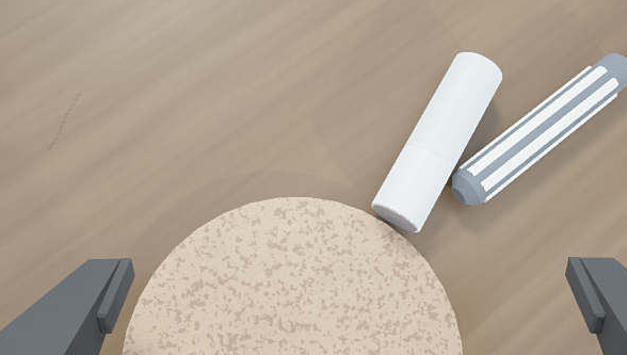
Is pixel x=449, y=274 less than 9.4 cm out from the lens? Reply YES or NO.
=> NO
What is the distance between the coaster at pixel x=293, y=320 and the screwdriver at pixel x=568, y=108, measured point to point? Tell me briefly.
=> Looks like 9.4 cm.
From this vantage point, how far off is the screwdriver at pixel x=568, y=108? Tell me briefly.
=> 17.9 cm or so.
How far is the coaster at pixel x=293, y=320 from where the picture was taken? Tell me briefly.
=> 16.6 cm from the camera.
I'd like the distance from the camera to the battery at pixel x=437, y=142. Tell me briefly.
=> The battery at pixel x=437, y=142 sits about 16.9 cm away.
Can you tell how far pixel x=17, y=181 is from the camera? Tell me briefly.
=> I'd estimate 16.8 cm.
